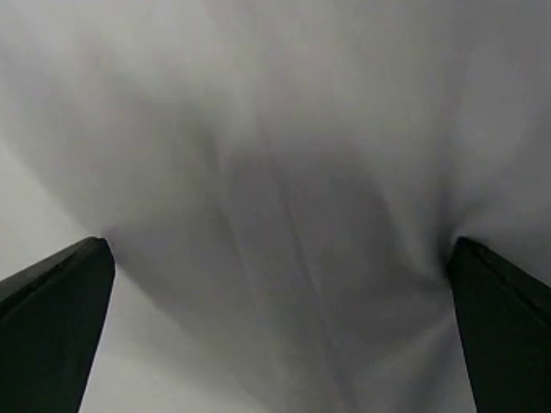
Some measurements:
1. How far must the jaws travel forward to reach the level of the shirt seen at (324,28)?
2.6 centimetres
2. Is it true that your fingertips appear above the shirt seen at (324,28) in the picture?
no
